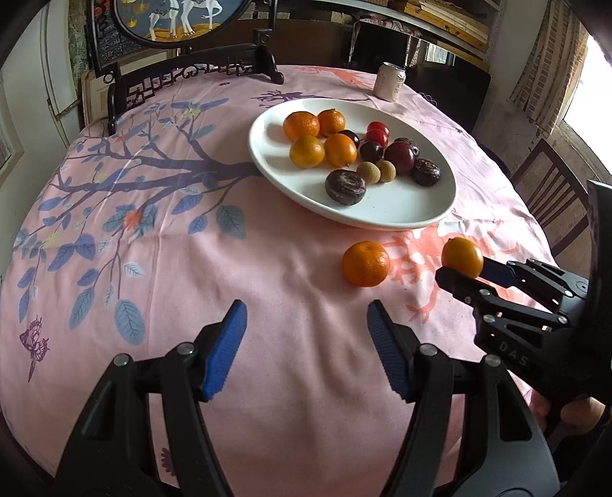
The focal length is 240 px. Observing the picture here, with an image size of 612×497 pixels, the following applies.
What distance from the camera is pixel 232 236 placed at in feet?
0.650

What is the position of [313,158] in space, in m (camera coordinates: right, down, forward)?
(0.008, -0.088, 0.234)

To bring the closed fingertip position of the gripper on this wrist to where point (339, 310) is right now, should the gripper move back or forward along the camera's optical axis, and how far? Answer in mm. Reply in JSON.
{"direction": "forward", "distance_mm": 43}

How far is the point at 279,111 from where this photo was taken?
0.920 ft

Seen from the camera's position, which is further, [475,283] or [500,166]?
[500,166]

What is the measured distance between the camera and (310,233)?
211mm

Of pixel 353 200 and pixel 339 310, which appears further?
pixel 353 200

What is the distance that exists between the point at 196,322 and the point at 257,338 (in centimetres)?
4.7

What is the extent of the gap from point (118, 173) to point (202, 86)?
0.309 m

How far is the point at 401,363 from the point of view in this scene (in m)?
0.072

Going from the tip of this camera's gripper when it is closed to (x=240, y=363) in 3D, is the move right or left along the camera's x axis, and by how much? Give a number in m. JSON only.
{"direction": "left", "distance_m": 0.045}

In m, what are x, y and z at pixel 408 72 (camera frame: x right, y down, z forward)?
(1.102, -1.835, 1.866)

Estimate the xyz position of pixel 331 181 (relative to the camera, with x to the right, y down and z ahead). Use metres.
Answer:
(0.024, -0.058, 0.217)

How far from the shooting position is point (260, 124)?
10.01 inches

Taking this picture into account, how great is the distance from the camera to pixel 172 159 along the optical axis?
0.252 m

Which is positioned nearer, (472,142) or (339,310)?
(339,310)

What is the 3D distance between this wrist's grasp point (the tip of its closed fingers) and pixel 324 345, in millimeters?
49

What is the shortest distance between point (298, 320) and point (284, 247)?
64mm

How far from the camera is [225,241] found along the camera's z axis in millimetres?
194

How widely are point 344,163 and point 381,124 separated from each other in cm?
11.3

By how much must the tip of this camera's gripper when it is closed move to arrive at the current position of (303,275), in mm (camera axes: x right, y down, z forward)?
(-2, -8, 56)

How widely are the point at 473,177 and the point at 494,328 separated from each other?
330 millimetres

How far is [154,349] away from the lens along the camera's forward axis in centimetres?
13.4

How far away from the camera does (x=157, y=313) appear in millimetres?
150

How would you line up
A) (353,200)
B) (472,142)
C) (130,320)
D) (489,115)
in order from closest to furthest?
(130,320), (353,200), (472,142), (489,115)

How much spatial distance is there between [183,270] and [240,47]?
507 millimetres

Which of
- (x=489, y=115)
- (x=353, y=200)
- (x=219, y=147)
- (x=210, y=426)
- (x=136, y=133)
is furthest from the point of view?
(x=489, y=115)
